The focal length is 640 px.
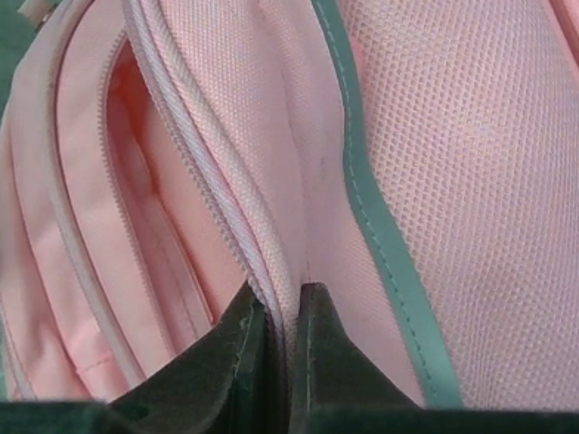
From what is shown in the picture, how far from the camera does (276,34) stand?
157 mm

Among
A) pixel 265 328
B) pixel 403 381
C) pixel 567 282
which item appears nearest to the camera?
pixel 265 328

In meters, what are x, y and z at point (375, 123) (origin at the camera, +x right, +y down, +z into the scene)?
(0.024, -0.026, 0.174)

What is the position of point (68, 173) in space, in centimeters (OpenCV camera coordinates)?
(-6.1, -1.2, 17.8)

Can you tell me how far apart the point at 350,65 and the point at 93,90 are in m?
0.07

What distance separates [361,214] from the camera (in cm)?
16.7

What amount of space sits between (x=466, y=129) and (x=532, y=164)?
0.02m

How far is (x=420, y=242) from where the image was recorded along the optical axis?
6.62 inches

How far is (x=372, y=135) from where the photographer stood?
174mm

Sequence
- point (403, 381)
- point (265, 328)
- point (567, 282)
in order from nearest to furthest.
point (265, 328)
point (403, 381)
point (567, 282)

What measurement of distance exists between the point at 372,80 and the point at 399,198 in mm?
34

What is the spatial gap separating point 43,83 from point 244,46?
0.07 meters

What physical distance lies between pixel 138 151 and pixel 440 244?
0.09 m

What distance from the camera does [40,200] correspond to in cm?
18.7

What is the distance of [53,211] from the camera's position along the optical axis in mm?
183

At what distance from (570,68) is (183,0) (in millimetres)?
124

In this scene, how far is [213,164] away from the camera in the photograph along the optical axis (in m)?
0.13

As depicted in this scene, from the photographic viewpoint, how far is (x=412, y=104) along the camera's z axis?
0.576 feet

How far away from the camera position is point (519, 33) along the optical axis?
0.19 m

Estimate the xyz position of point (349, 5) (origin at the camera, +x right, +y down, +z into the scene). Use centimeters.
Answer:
(1.7, -5.9, 17.7)

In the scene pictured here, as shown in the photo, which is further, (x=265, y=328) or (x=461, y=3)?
(x=461, y=3)

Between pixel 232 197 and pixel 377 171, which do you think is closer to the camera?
pixel 232 197

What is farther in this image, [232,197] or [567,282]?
[567,282]
